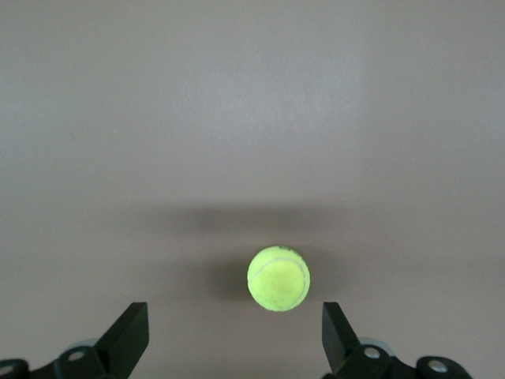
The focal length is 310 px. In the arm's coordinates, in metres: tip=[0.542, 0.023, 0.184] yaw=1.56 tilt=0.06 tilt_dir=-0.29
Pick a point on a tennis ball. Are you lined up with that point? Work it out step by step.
Tennis ball: pixel (278, 272)
Going straight down, the gripper lands at: (248, 224)
Error right in the picture ≈ 0.030 m
Error up in the picture ≈ -0.038 m
Picture right, in the arm's axes = (cos(yaw), sin(yaw)) = (cos(1.56), sin(1.56)) = (0.011, 1.000)
Picture up, in the arm's axes = (-sin(yaw), cos(yaw)) = (-1.000, 0.011)
Move = error right * picture right + error up * picture up = 0.030 * (0.011, 1.000) + (-0.038) * (-1.000, 0.011) = (0.038, 0.030) m
Target = tip + move = (0.542, 0.023) + (0.038, 0.030) = (0.580, 0.053) m
Length of the move = sqrt(0.038^2 + 0.030^2) = 0.048 m
Lined up (within 0.02 m)? 0.048 >= 0.02, so no
